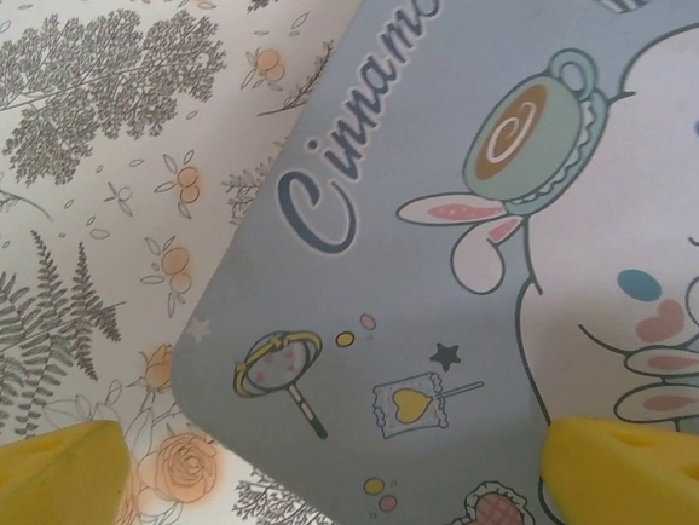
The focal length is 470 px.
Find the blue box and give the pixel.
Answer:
[419, 277]

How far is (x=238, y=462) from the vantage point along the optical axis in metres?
0.179

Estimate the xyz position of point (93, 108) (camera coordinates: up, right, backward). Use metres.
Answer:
(0.073, -0.121, -0.223)

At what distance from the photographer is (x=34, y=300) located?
0.696ft

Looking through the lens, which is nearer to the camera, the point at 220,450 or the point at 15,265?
the point at 220,450

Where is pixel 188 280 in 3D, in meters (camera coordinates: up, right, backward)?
(-0.007, -0.067, -0.197)

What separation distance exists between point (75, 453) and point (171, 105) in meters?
0.173

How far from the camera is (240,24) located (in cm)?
21.2

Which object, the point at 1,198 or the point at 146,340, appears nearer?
the point at 146,340

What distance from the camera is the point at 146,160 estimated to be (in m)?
0.211

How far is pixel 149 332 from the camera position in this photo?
0.197 metres

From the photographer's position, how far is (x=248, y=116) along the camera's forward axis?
20.3 centimetres

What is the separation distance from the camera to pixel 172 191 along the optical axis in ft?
0.673

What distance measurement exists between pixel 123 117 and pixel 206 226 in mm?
71

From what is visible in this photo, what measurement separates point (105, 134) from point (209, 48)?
0.206 feet

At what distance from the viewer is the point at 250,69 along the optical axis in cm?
20.6

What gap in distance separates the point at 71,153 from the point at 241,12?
0.103 metres

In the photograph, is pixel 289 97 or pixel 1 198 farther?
pixel 1 198
